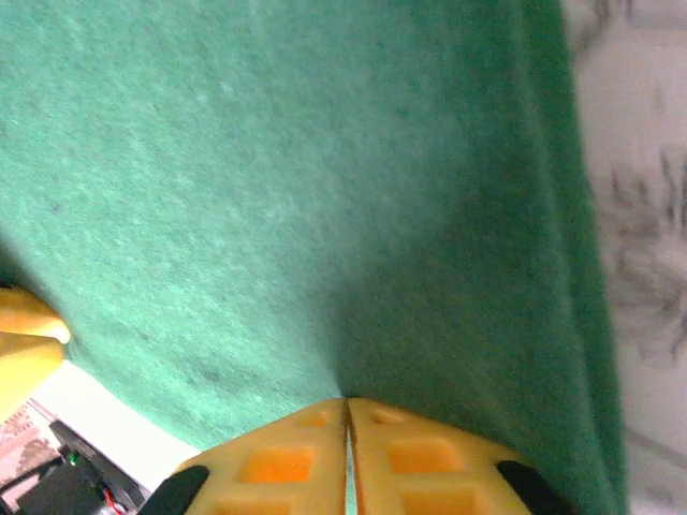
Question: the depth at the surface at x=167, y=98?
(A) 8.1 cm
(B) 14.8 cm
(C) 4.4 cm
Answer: A

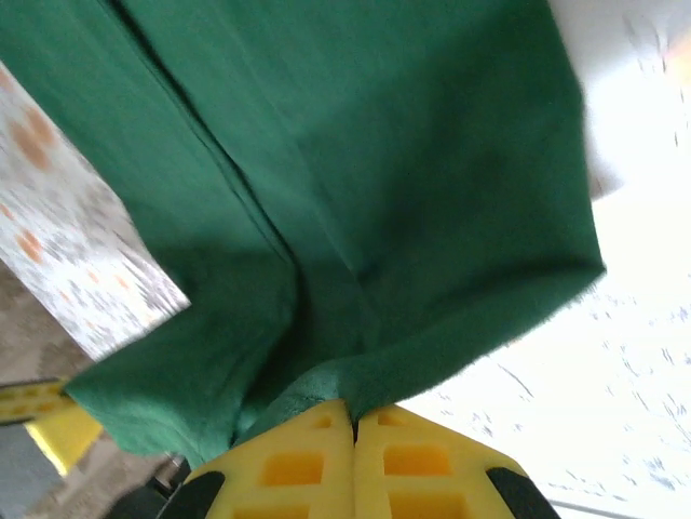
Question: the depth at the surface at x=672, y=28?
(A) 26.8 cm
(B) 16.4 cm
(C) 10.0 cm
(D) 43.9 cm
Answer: C

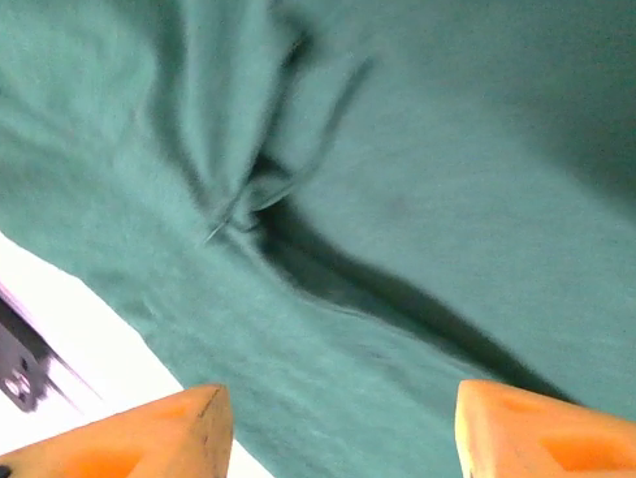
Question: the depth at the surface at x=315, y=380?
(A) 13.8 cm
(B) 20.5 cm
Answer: B

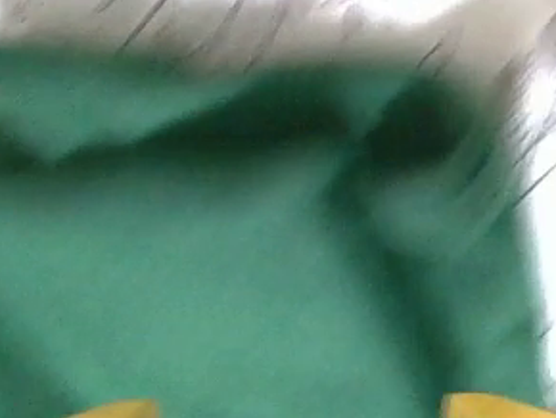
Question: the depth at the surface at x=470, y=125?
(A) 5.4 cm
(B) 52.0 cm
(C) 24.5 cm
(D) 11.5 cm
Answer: D

